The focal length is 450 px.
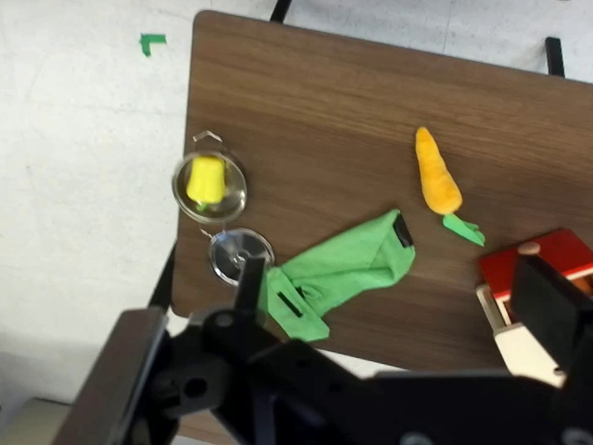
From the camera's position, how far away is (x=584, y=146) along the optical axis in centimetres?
51.3

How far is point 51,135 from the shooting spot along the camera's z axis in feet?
5.215

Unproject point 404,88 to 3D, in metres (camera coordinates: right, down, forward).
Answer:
(0.127, -0.158, 0.527)

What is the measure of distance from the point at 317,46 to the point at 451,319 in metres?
0.408

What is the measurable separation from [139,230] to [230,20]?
1.276m

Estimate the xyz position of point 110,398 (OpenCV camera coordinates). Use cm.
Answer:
(-3.5, 3.4, 8.8)

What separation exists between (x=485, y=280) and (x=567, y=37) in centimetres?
93.3

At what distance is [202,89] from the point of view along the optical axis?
1.884 feet

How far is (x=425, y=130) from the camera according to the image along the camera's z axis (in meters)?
0.536

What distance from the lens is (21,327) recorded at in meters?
1.994

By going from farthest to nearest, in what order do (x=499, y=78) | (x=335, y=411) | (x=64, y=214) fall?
1. (x=64, y=214)
2. (x=499, y=78)
3. (x=335, y=411)

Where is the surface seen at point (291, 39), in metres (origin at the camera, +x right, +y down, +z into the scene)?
(-0.005, -0.214, 0.532)

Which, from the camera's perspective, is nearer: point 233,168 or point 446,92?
point 446,92

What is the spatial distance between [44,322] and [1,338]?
0.260 meters

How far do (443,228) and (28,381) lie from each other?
7.267 ft

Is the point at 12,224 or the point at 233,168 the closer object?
the point at 233,168

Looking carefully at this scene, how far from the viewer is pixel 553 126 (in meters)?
0.511

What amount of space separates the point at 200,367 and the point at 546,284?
0.103 m

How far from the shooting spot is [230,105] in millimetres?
576

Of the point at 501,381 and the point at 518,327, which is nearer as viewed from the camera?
the point at 501,381

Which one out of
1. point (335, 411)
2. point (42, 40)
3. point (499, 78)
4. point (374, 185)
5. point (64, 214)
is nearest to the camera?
point (335, 411)

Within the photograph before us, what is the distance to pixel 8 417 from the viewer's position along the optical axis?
88.15 inches

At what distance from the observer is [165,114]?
147.9 centimetres
